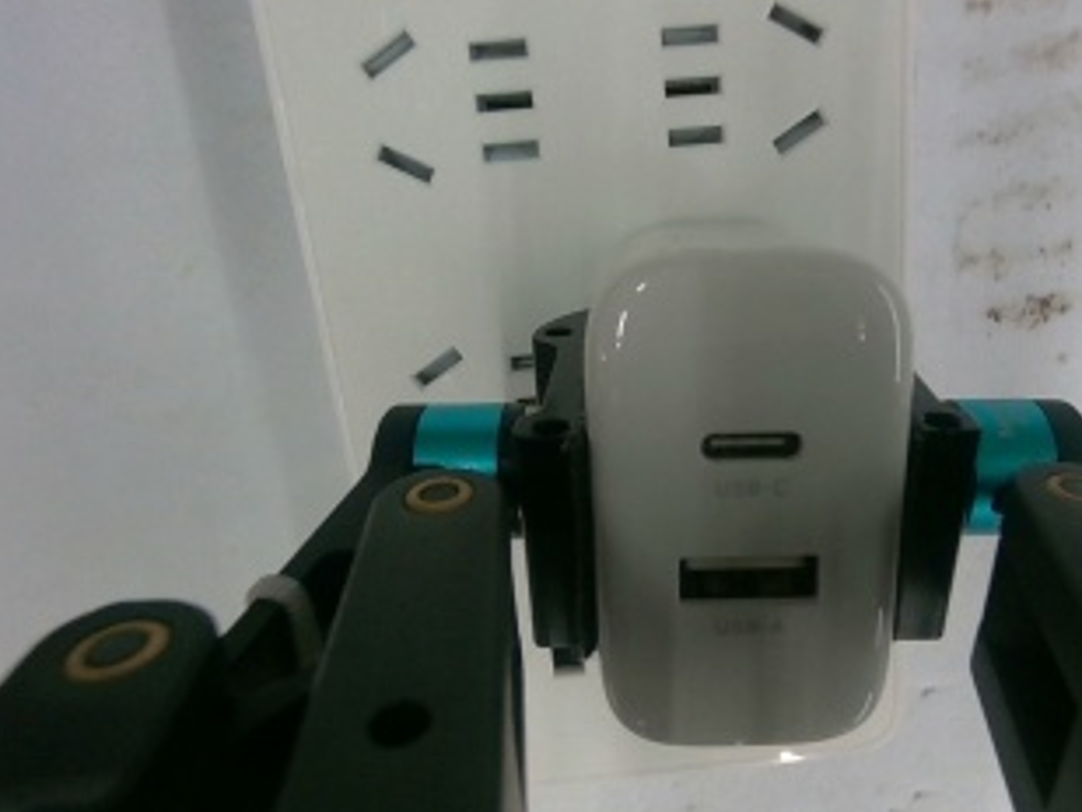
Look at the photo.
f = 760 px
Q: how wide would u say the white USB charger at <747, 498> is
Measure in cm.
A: About 3.1 centimeters.
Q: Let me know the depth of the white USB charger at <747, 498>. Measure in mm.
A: About 77 millimeters.
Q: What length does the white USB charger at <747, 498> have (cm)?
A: About 5.4 centimeters.
